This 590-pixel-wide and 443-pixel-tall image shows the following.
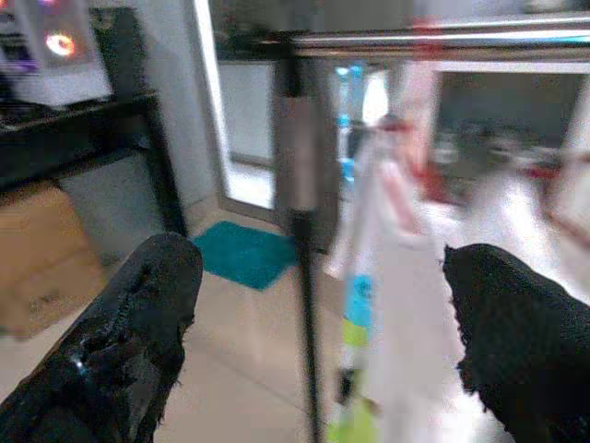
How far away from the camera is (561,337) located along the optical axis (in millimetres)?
65

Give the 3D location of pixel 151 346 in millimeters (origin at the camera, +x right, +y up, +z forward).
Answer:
(-26, -24, 68)

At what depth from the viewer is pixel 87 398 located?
58 mm

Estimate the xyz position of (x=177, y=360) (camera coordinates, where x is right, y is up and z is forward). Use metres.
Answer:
(-0.026, -0.030, 0.079)

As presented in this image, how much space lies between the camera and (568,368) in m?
0.063

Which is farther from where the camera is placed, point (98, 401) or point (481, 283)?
point (481, 283)

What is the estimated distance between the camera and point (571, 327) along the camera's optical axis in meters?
0.065

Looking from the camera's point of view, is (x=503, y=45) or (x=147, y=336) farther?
(x=503, y=45)

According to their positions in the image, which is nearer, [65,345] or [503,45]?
[65,345]

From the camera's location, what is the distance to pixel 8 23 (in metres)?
0.991

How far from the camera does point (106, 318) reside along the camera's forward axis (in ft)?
0.204

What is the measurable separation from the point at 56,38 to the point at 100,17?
14.1 cm

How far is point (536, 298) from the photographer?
7.2cm

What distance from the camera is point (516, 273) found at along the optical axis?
0.260 ft

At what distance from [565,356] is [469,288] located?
26 mm

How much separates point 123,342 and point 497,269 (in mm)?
77

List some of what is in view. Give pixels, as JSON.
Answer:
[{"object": "rail", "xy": [442, 41]}]
